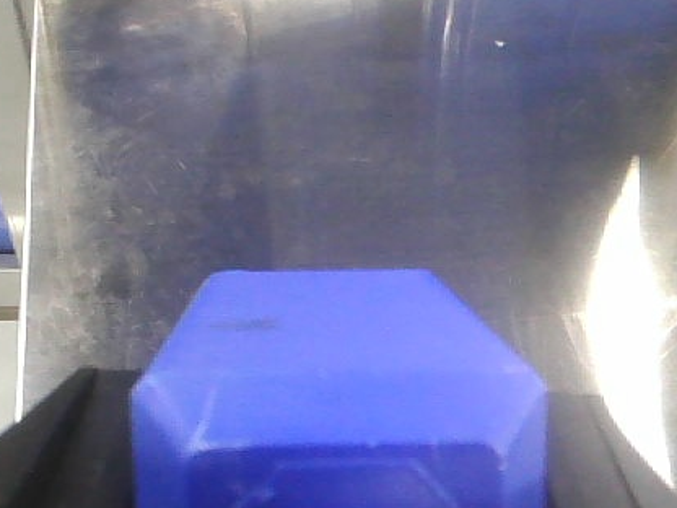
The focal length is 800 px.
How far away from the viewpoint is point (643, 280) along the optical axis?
38.9 centimetres

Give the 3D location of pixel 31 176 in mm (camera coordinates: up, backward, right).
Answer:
(35, -361, -138)

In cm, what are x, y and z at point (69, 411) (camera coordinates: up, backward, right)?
(-1.9, -9.9, -3.3)

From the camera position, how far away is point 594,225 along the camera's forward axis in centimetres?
40.5

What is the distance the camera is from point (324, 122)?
413 mm

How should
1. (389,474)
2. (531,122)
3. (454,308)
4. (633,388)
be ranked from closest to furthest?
(389,474) < (454,308) < (633,388) < (531,122)

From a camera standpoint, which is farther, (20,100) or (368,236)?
(20,100)

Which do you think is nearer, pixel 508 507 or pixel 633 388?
pixel 508 507

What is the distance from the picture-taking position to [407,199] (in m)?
0.392

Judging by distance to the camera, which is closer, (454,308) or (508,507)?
(508,507)

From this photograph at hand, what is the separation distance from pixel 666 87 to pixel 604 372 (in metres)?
0.211

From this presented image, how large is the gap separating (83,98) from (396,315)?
0.323 metres

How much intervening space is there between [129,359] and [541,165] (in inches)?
9.16

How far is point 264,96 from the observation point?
417mm

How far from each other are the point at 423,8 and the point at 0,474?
1.457ft

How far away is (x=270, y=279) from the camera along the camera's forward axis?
0.435 ft

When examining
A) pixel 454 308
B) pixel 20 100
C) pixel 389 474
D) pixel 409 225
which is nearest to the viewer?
pixel 389 474

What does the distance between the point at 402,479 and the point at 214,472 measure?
18 millimetres

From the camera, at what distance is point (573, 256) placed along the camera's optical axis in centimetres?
38.9

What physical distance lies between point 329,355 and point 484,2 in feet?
1.473

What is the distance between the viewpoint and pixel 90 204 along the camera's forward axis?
0.358 metres

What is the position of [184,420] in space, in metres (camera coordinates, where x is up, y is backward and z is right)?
(-0.016, -0.078, -0.015)

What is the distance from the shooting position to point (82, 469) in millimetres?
92
